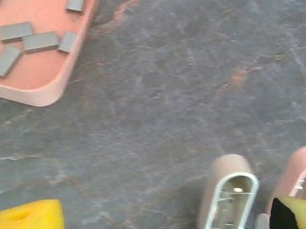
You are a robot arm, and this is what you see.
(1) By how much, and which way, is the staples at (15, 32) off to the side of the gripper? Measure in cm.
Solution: I'd say 11.5 cm left.
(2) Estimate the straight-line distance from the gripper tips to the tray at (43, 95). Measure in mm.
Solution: Roughly 140 mm.
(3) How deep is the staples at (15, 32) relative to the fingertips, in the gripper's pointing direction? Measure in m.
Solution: Close to 0.168 m.
